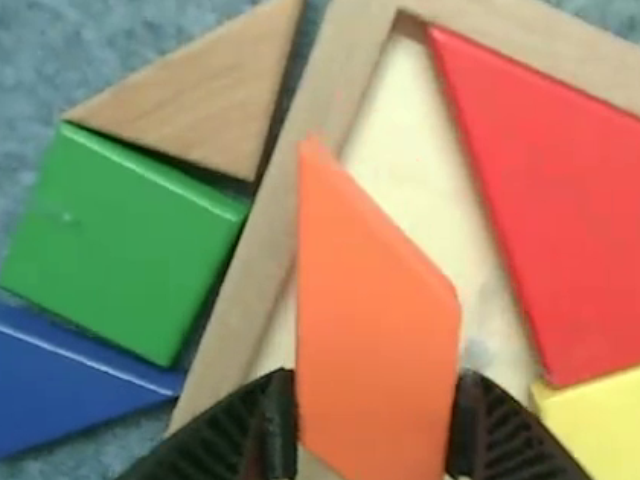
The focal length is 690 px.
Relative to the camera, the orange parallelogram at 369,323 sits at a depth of 0.106 metres.
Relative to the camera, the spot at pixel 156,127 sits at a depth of 0.114 metres.
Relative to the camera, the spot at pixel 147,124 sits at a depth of 0.114 metres.
